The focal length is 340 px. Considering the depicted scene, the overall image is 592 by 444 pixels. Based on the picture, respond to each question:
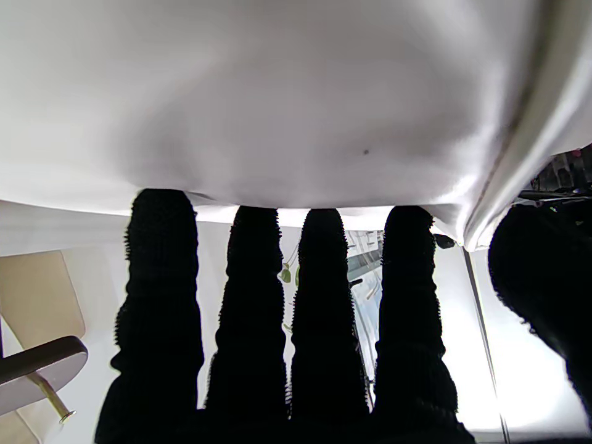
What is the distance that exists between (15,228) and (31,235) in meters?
0.019

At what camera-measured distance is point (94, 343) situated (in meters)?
0.454

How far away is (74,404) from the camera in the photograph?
1.378 ft

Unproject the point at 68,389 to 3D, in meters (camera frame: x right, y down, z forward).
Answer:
(-0.283, 0.208, 0.416)

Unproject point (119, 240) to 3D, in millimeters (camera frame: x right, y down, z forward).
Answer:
(-277, 28, 529)

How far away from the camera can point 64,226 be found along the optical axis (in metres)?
0.444

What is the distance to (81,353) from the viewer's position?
245 millimetres

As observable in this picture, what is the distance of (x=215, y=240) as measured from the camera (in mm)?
710

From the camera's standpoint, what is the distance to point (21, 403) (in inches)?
8.78

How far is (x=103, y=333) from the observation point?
469 millimetres

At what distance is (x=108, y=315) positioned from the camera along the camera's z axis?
0.481 meters

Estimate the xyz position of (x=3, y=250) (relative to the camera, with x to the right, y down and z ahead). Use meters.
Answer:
(-0.330, 0.032, 0.375)

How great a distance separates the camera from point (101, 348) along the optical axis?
46.1cm
